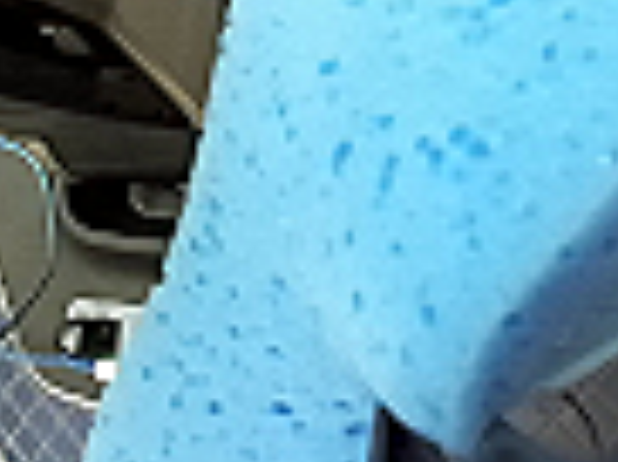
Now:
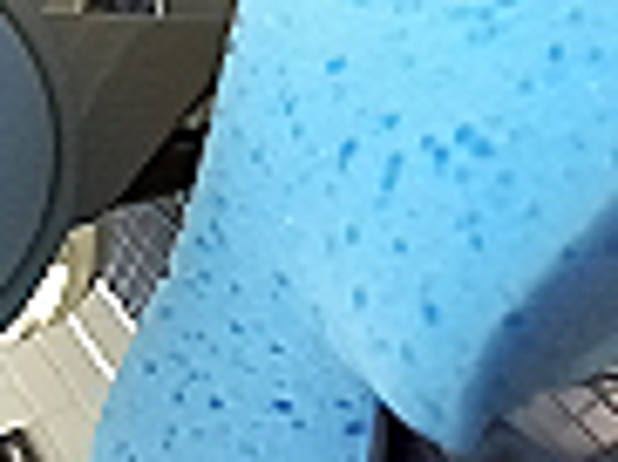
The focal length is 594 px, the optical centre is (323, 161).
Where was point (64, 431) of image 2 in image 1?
out of view
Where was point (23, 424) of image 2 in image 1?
out of view
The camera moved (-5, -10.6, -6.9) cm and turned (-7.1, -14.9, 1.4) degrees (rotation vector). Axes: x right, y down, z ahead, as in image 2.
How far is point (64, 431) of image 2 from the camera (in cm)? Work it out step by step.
Same point in image 1: out of view, so can't triangulate
Depth ≈ 104.3 cm
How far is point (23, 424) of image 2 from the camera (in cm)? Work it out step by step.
Same point in image 1: out of view, so can't triangulate
Depth ≈ 102.5 cm
